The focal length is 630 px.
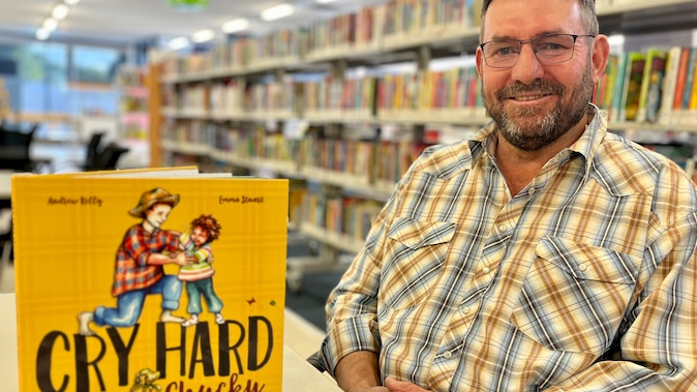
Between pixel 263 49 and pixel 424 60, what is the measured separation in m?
2.37

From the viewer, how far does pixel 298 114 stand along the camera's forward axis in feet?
16.3

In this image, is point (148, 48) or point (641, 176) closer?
point (641, 176)

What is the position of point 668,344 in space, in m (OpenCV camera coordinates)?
(0.51, 0.24, 1.00)

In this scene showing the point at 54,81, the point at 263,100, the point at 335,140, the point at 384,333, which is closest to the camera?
the point at 384,333

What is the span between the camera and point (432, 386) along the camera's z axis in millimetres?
1156

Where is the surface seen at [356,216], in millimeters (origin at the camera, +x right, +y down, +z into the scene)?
(53, 138, 4235)

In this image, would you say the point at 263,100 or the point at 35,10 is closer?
the point at 263,100

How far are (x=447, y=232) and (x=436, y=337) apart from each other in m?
0.21

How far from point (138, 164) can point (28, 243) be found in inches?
319

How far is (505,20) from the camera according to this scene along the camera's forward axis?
126 cm

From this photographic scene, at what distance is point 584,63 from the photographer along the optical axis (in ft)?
4.17

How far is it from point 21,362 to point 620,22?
2.65m

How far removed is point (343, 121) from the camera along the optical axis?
175 inches

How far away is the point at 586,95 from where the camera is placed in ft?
4.21

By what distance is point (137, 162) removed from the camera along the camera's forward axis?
8614 mm

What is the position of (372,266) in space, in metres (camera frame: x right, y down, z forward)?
(0.05, 0.15, 1.36)

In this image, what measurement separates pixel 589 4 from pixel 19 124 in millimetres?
13530

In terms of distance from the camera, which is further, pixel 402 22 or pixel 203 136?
pixel 203 136

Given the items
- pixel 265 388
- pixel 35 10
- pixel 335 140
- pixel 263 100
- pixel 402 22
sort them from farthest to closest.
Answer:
pixel 35 10
pixel 263 100
pixel 335 140
pixel 402 22
pixel 265 388

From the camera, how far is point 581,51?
1.26m

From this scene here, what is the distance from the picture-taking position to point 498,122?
4.28ft

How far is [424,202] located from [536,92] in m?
0.32
